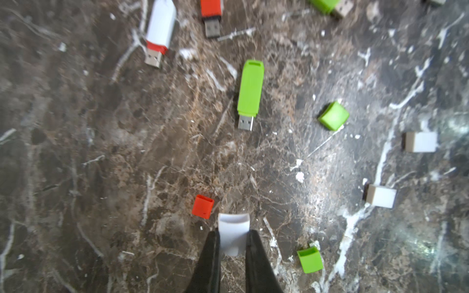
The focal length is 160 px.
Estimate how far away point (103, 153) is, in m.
0.16
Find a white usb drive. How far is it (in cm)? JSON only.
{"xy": [161, 22], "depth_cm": 14.3}
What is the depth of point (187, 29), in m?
0.15
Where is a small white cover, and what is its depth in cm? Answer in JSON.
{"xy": [232, 228], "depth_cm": 8.9}
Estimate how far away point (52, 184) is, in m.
0.17
